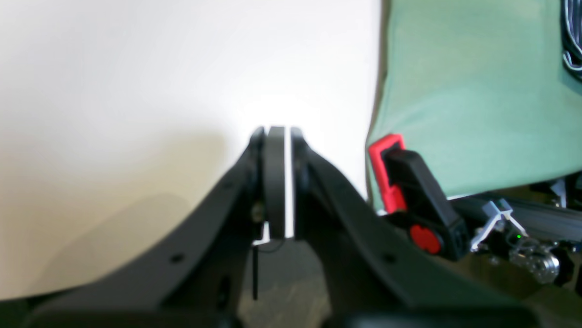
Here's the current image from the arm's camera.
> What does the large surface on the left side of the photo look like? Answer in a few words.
A smooth, plain white surface
> The pale green sheet at (470, 89) and point (131, 58): distance (cm)? No need to be exact. Use a full sentence.
The pale green sheet at (470, 89) and point (131, 58) sit about 32 cm from each other.
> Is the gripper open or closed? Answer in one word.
Closed
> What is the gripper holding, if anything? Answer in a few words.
Nothing
